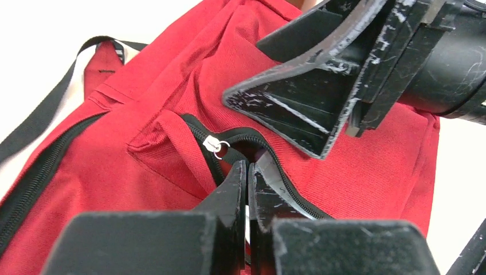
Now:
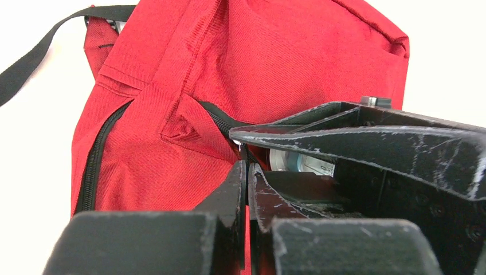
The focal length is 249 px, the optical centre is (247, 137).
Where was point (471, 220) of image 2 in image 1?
moved
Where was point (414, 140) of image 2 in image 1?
moved
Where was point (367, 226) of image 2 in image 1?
on the gripper
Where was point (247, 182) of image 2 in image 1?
on the gripper
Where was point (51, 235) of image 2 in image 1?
out of view
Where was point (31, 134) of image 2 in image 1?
out of view
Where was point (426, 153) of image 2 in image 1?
moved
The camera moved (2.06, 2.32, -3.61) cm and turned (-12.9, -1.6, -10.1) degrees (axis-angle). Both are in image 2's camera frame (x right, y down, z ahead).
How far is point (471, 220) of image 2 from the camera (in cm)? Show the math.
In image 1: it moved, so can't triangulate
Depth by eye ≈ 9.0 cm
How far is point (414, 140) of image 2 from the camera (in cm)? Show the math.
In image 1: it moved, so can't triangulate
Depth by eye ≈ 9.5 cm
